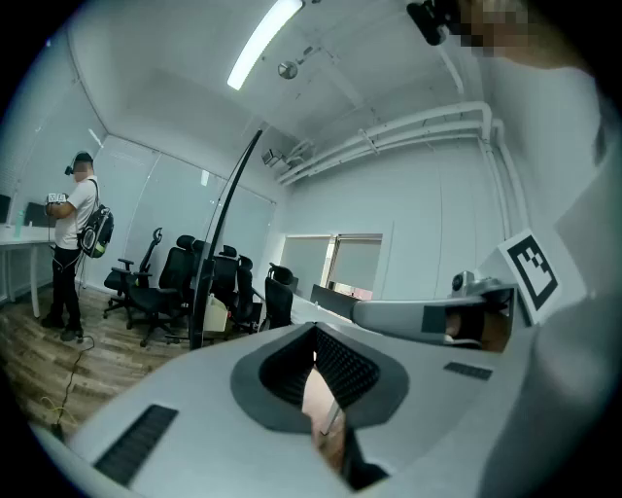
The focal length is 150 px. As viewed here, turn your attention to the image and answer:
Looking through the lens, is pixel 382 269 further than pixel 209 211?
No

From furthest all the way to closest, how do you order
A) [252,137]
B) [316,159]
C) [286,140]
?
[286,140] → [252,137] → [316,159]

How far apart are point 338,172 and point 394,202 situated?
119.9 centimetres

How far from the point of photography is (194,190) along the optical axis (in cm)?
193.8

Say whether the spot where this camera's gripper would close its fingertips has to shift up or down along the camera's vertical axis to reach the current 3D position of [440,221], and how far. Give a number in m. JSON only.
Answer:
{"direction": "up", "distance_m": 0.318}

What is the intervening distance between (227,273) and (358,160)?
2764 millimetres

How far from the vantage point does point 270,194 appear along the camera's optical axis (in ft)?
9.399

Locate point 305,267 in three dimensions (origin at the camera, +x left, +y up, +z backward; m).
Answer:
(0.104, -0.310, -2.421)

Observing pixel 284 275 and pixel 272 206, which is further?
pixel 272 206

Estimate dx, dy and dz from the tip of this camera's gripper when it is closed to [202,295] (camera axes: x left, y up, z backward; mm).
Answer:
(363, -96, -292)

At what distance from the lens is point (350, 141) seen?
5.195ft

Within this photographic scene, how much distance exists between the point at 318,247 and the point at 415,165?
1750mm

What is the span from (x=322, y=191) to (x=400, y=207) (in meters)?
1.420

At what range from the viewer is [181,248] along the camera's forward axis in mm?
1511

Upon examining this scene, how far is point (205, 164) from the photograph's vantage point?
197.6 centimetres

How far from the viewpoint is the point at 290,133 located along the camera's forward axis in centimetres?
248.1

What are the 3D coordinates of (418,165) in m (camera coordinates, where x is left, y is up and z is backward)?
(-1.245, 0.979, -1.358)

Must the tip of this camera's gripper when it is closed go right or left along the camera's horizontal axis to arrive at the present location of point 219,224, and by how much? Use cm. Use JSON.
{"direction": "left", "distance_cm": 31.2}

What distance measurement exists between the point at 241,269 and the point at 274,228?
148.3cm

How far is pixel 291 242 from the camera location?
2858mm

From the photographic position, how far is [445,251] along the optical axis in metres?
1.028

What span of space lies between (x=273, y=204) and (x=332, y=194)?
1.316 m

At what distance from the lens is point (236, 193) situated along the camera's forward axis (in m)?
2.425

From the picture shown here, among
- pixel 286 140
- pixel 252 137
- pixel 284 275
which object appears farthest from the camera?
pixel 286 140

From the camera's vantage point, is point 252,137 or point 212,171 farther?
point 252,137

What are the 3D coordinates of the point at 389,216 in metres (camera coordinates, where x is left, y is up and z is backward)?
(-0.870, 0.371, -1.520)

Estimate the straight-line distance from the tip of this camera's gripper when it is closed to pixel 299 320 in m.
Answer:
1.215
